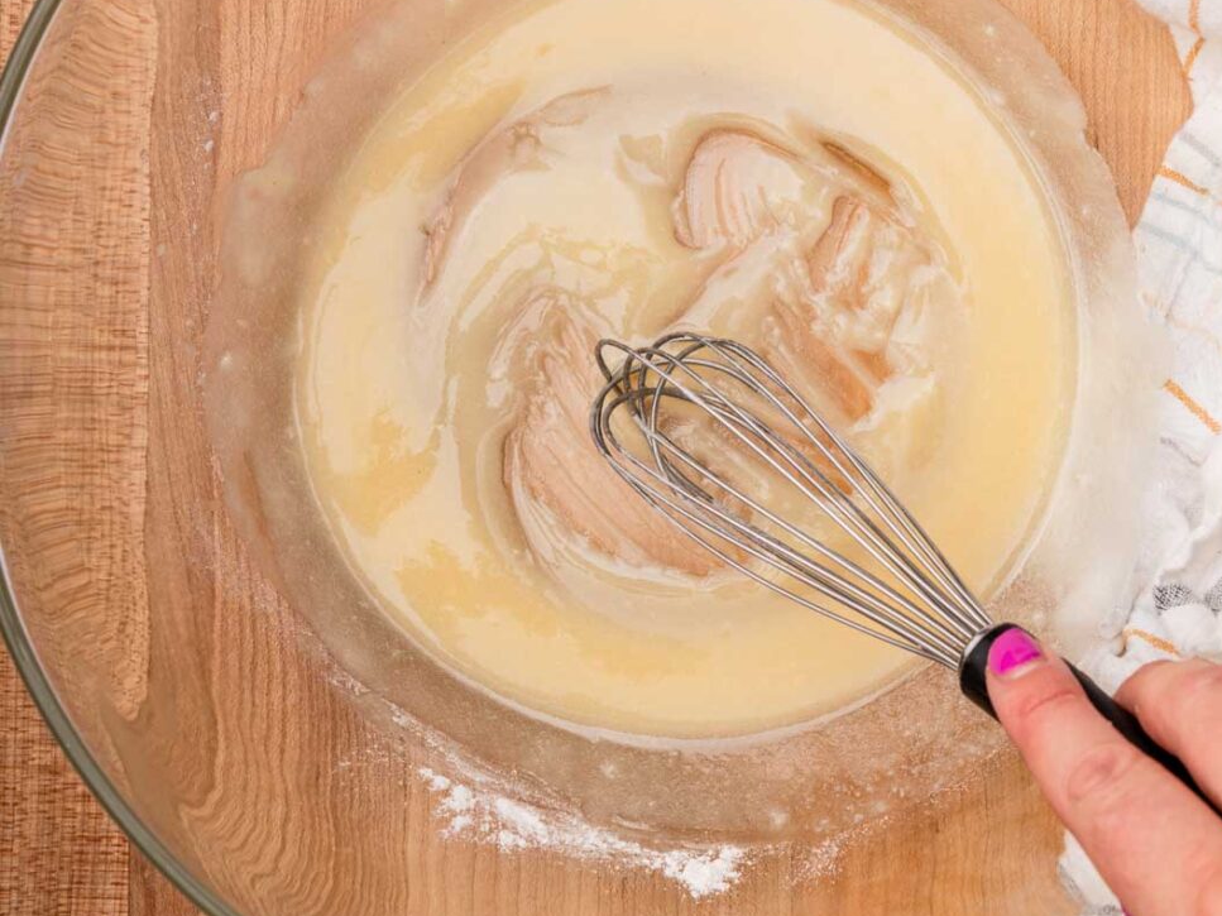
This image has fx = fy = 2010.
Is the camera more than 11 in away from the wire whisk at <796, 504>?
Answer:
Yes.
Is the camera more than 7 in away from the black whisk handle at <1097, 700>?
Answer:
Yes.
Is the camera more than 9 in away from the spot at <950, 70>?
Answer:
Yes.
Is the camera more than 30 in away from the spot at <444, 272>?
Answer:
No.
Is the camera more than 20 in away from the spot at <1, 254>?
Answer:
No.
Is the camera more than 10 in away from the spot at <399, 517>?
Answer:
Yes.
